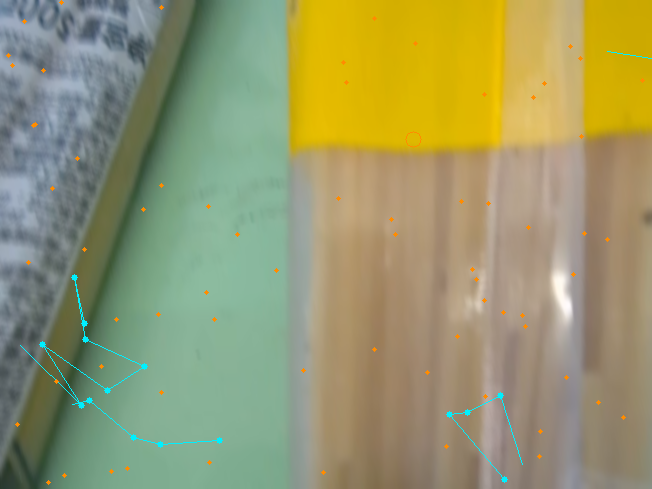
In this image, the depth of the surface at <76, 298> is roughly 140 mm.
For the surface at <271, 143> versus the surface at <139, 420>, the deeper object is the surface at <271, 143>.
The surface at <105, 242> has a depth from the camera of 149 mm.
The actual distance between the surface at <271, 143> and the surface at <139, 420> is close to 78 mm.
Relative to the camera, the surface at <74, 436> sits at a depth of 136 mm.
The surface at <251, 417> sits 129 mm from the camera.
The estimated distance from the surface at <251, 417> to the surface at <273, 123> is 81 mm.
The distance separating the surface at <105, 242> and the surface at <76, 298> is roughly 16 mm.
